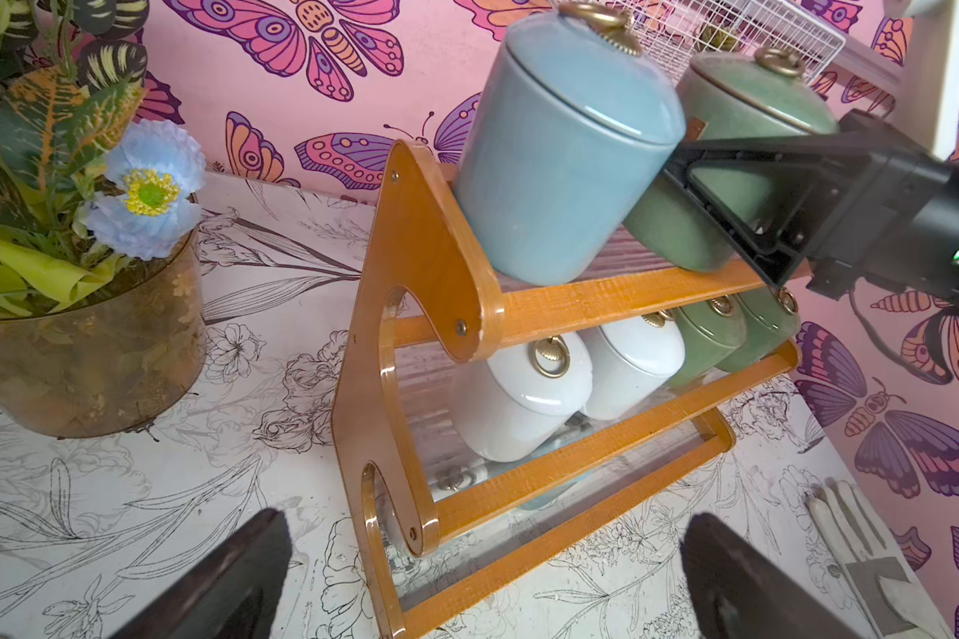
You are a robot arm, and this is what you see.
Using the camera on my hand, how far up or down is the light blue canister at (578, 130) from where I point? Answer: Up: 75 mm
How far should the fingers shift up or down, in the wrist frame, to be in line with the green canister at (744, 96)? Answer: Up: 83 mm
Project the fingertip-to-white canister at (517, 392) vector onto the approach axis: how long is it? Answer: Approximately 117 mm
